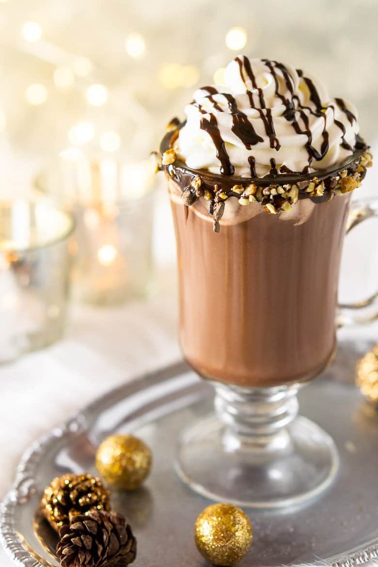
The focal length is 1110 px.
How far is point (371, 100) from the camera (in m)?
0.755
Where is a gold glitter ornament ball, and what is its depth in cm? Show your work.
Position in the image: (123, 461)
Opposite edges: (102, 442), (144, 480)
Size in pixels = sqrt((144 - 102)**2 + (480 - 442)**2) = 57 px
True size ~ 2.5 cm
Distance from the camera = focal length * true size / size in pixels = 1110 * 2.5 / 57 = 48.7 cm
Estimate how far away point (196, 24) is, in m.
0.723
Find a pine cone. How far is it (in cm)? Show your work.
Position in the image: (73, 498)
Opposite edges: (42, 509), (106, 488)
Size in pixels = sqrt((106 - 42)**2 + (509 - 488)**2) = 67 px
True size ~ 2.8 cm
Distance from the camera = focal length * true size / size in pixels = 1110 * 2.8 / 67 = 46.4 cm
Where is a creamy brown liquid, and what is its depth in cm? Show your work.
Position in the image: (260, 292)
Opposite edges: (228, 382), (301, 200)
Size in pixels = sqrt((301 - 228)**2 + (382 - 200)**2) = 196 px
True size ~ 8.3 cm
Distance from the camera = focal length * true size / size in pixels = 1110 * 8.3 / 196 = 47.0 cm
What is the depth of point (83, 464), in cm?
51.8
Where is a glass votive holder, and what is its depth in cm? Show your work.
Position in the image: (106, 224)
Opposite edges: (91, 159), (123, 302)
Size in pixels = sqrt((123 - 91)**2 + (302 - 159)**2) = 147 px
True size ~ 8.8 cm
Distance from the camera = focal length * true size / size in pixels = 1110 * 8.8 / 147 = 66.4 cm
